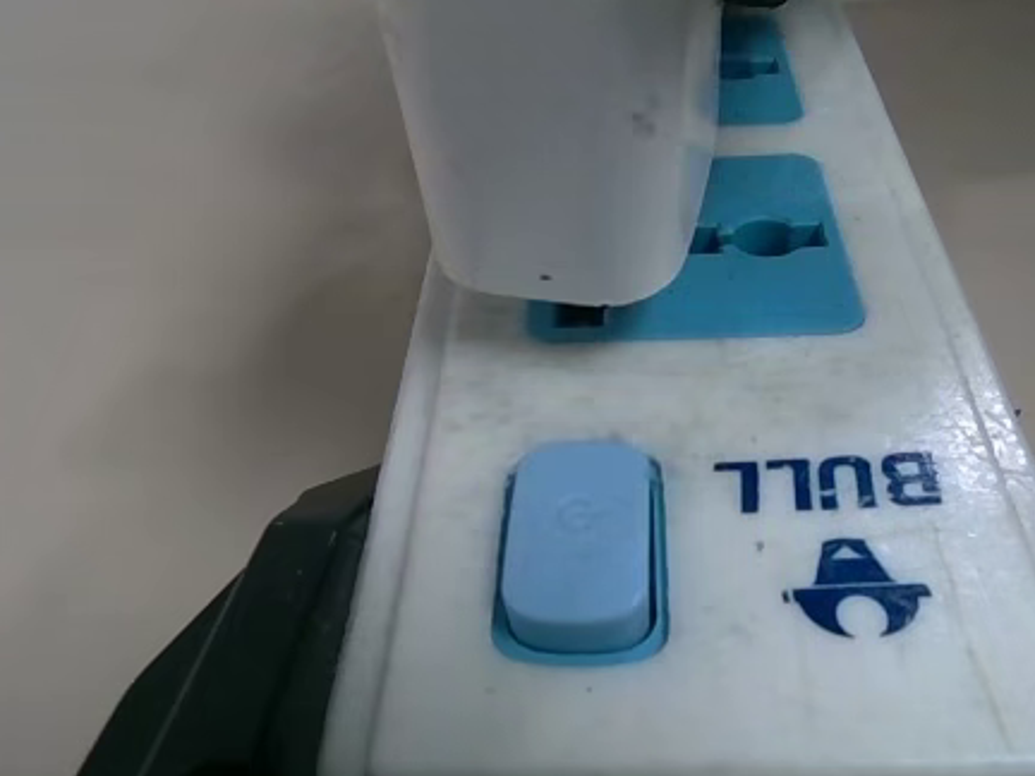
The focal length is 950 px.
What's the actual width across the blue rocker switch? Give it in centimetres.
Answer:
1.1cm.
